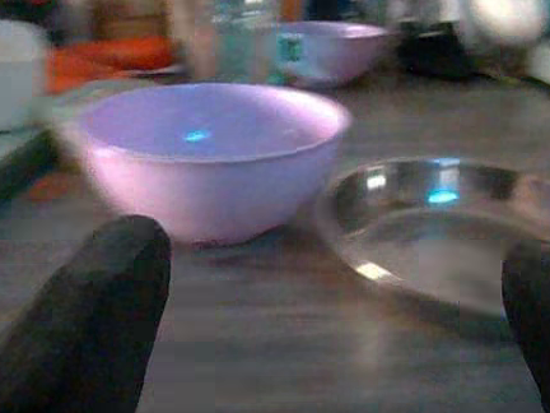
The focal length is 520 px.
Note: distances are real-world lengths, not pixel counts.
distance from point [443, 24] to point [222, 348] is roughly 608mm
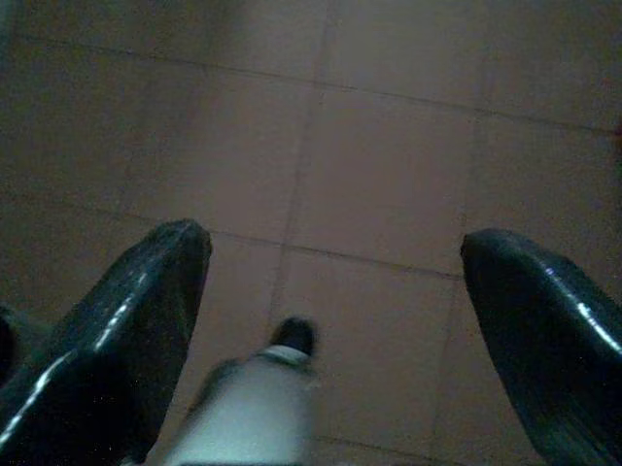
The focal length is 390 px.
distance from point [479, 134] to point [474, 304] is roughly 690mm
